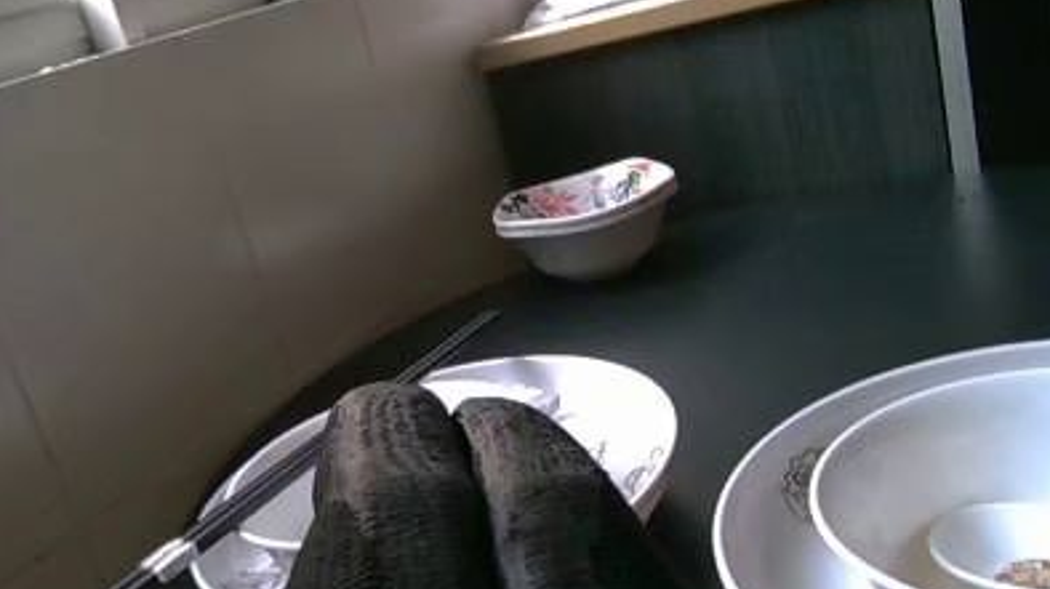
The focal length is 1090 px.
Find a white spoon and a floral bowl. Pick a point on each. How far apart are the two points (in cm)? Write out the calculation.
White spoon: at (1043, 561), depth ≈ 32.7 cm
Floral bowl: at (584, 227), depth ≈ 72.2 cm
Gap across the image ≈ 15.1 cm
Depth gap = 72.2 − 32.7 = 39.5 cm
Distance = √(gap across the image² + depth gap²) = √(15.1² + 39.5²) = 42.3 cm
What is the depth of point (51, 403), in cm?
56.8
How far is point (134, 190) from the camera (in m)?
0.62
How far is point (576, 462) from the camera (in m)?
0.08
